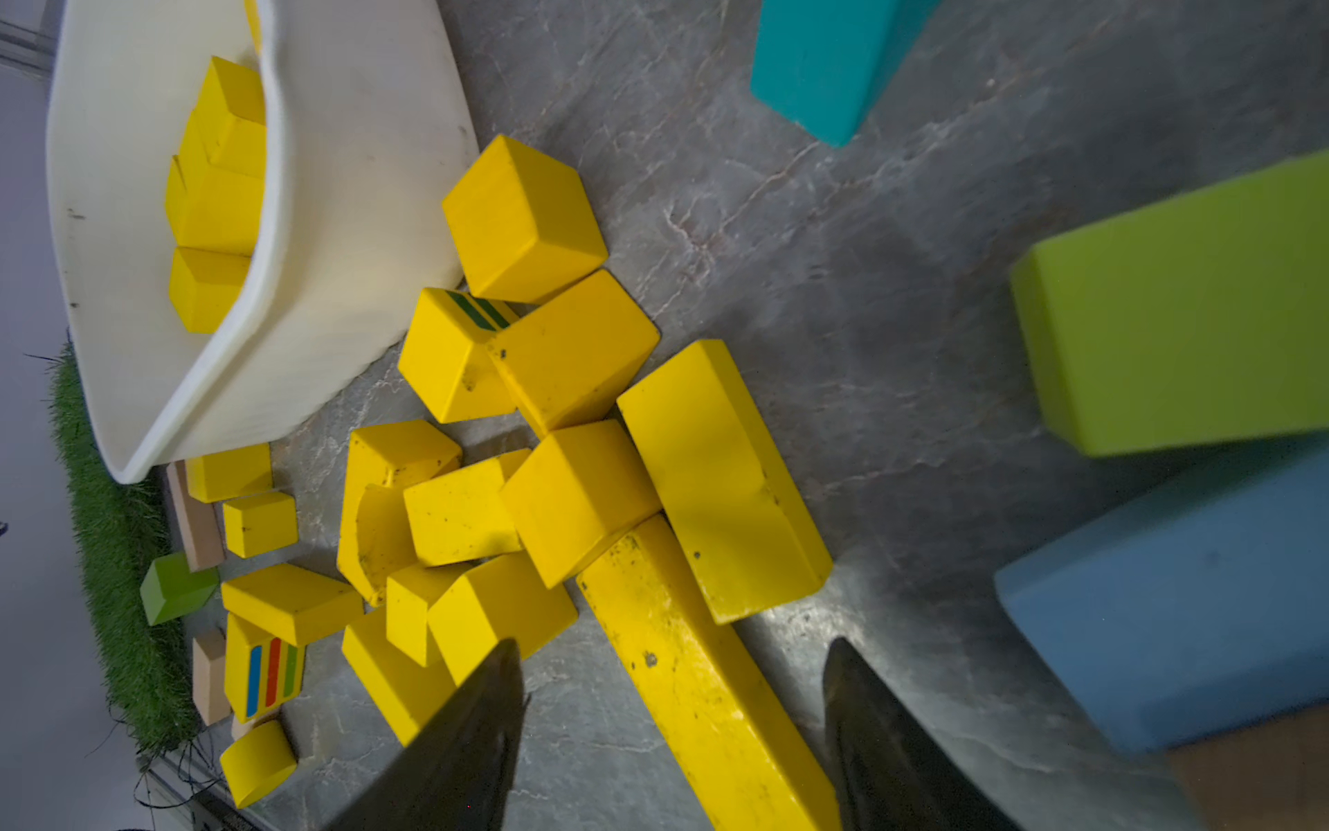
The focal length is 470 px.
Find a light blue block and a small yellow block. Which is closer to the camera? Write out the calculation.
Light blue block: at (833, 47), depth: about 9.4 cm
Small yellow block: at (519, 215), depth: about 11.9 cm
Comparison: 9.4 < 11.9
Closer: light blue block
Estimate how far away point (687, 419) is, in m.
0.116
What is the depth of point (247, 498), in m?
0.262
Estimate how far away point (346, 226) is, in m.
0.130
